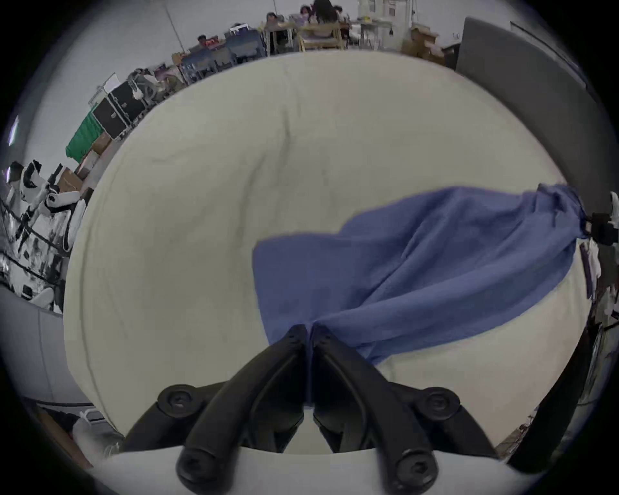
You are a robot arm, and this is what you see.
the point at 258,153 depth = 0.242m
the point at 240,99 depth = 0.353m
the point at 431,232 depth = 0.139m
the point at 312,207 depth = 0.196m
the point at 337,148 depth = 0.229m
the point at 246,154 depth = 0.246m
